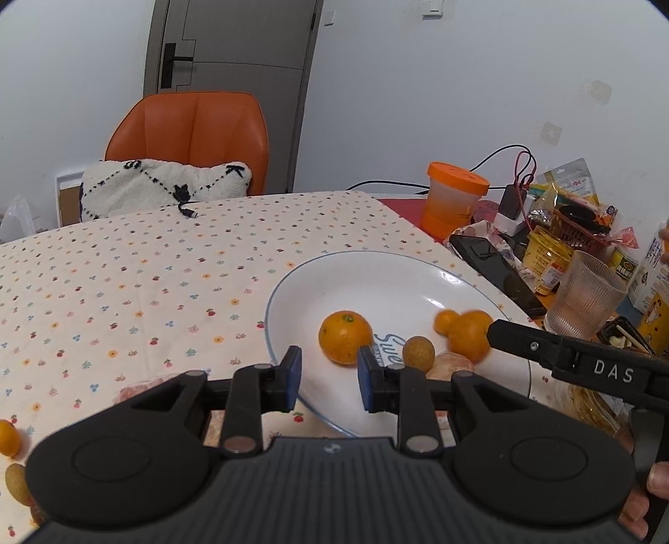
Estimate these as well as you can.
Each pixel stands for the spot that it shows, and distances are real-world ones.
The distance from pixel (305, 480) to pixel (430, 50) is 1202mm.
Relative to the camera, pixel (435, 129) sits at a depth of 933mm.
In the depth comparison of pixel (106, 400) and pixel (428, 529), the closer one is pixel (428, 529).
